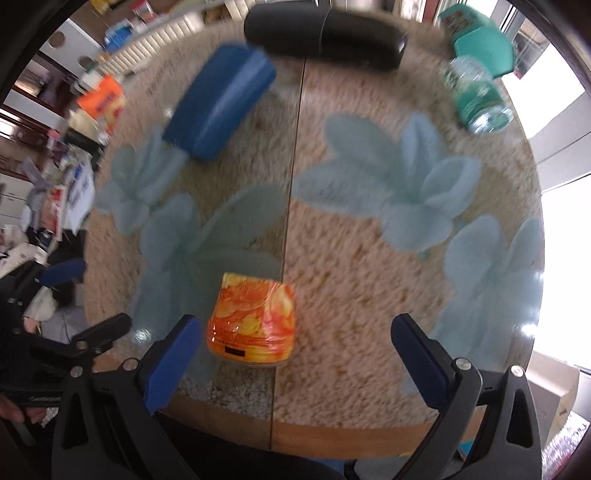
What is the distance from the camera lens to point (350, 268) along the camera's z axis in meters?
0.186

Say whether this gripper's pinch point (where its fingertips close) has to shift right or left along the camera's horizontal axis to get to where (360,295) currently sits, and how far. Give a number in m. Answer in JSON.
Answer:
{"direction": "right", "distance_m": 0.052}

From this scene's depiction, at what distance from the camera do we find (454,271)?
172mm

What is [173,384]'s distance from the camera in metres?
0.073

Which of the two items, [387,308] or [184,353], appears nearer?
[184,353]

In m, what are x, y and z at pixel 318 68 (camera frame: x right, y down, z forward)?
(0.025, -0.212, 0.201)

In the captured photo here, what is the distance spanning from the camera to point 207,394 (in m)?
0.197

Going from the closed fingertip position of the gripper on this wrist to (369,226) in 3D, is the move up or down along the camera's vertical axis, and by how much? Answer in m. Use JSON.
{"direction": "up", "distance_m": 0.057}

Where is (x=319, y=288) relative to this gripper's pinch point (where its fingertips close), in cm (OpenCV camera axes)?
(1.8, -0.5, 5.9)

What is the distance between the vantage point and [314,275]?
18.9 centimetres

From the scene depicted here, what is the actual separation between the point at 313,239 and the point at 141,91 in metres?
0.386

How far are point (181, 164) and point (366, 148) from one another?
0.636 ft

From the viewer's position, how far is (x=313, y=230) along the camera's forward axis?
192 millimetres

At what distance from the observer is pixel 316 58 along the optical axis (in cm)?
20.3

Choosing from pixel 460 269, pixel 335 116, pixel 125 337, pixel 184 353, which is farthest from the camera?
pixel 125 337

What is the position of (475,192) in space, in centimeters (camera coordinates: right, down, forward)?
(18.1, -5.9, 17.2)

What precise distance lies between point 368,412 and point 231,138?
0.311 metres

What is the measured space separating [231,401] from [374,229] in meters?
0.222

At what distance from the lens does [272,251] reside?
19.5cm

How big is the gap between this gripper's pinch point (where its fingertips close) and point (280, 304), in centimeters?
2.0

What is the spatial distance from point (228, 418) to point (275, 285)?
18.1 cm

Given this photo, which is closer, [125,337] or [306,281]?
[306,281]

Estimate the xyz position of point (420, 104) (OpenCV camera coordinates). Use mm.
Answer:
(136, -161, 184)

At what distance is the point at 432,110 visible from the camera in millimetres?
182

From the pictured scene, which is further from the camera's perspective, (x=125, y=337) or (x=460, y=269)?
(x=125, y=337)

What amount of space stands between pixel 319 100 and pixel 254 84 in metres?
0.070

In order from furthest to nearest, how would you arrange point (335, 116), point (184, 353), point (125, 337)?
point (125, 337), point (335, 116), point (184, 353)
